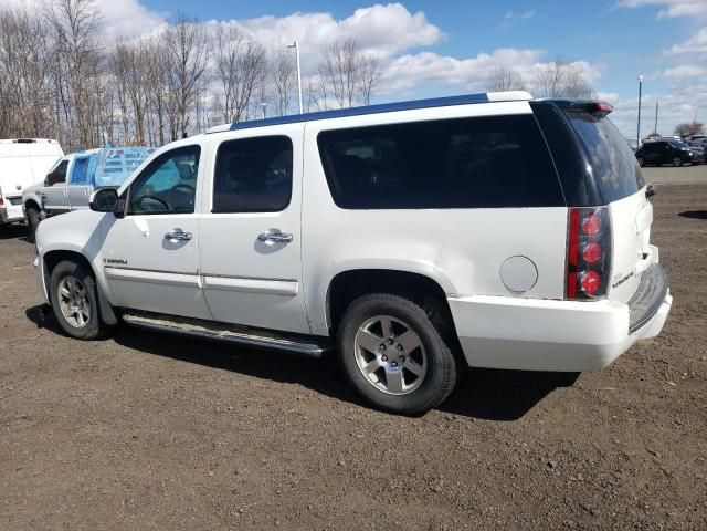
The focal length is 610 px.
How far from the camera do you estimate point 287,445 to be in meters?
3.71

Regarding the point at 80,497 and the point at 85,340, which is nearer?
the point at 80,497

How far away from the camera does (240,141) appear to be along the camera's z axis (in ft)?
15.0

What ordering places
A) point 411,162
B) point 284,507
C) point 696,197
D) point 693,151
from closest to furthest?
1. point 284,507
2. point 411,162
3. point 696,197
4. point 693,151

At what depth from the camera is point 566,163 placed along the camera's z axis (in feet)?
10.7

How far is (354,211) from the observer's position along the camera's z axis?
12.8 ft

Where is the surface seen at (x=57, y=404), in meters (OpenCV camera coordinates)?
(-2.16, 1.01, 4.46)

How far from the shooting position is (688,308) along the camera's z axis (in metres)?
5.97

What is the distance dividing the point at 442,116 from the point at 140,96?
35.2m

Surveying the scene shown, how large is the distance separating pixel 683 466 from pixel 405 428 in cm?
155

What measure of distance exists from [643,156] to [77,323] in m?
35.7

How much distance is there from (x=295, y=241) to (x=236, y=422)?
1.26 meters

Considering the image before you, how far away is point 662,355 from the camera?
4.79 metres

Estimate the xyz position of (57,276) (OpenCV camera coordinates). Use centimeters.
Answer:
(-286, 10, 591)

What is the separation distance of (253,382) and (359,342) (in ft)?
3.70

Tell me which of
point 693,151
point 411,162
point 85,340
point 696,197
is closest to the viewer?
point 411,162

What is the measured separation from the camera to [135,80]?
34.7m

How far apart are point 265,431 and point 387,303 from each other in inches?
44.3

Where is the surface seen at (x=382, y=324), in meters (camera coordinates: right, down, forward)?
(0.19, 0.38, 3.96)

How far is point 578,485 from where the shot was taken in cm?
314

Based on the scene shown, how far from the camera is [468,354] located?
3.67 m

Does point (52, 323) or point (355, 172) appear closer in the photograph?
point (355, 172)

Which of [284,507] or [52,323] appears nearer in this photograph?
[284,507]
